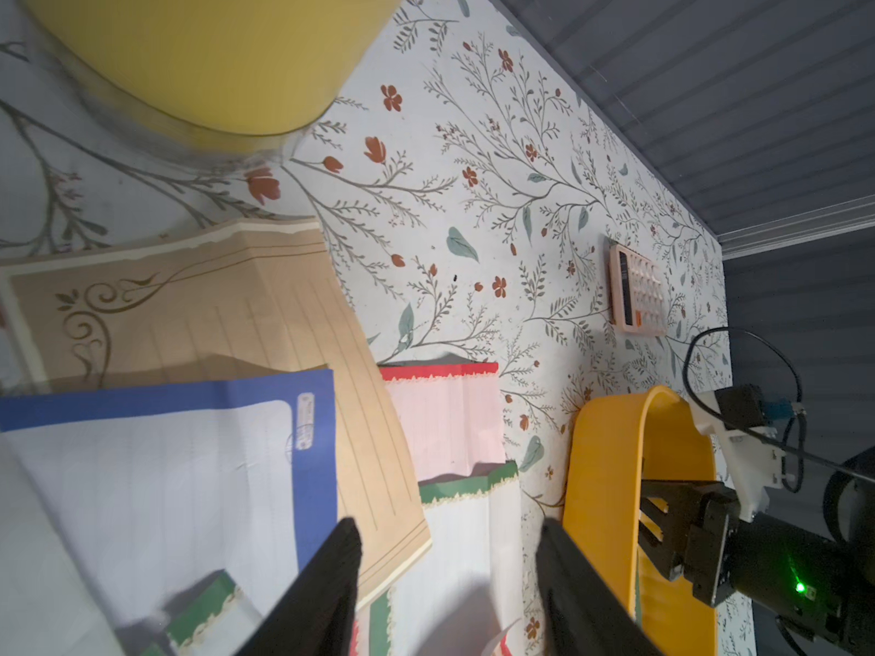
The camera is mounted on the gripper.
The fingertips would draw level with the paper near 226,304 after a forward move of 8.2 centimetres.
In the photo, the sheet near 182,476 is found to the left of the gripper.
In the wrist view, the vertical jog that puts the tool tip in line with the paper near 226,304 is 2.6 centimetres up.
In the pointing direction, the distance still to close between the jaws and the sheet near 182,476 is 3.8 centimetres.
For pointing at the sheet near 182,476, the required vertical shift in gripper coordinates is down.
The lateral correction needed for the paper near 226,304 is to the left.
